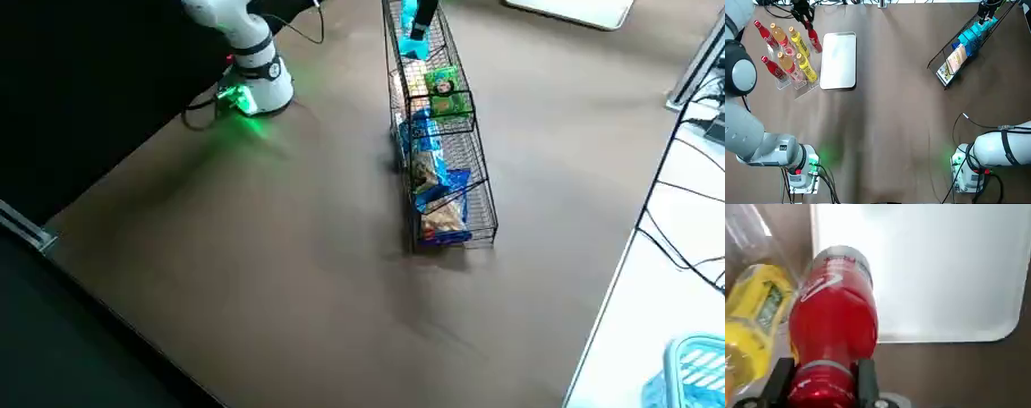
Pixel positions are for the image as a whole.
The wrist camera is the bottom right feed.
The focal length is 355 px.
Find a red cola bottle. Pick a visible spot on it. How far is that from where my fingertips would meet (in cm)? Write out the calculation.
Where the fingertips would meet: at (827, 377), depth ≈ 15.6 cm
Red cola bottle: at (836, 303), depth ≈ 17.9 cm
Forward = object depth − fingertip depth = 17.9 − 15.6 = 2.3 cm
Right of the fingertips ≈ 0.4 cm
Down from the fingertips ≈ -3.0 cm
Distance = √(forward² + right² + down²) = √(2.3² + 0.4² + (-3.0)²) = 3.8 cm
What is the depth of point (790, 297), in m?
0.44
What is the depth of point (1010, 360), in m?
0.50
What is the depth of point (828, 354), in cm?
15.0
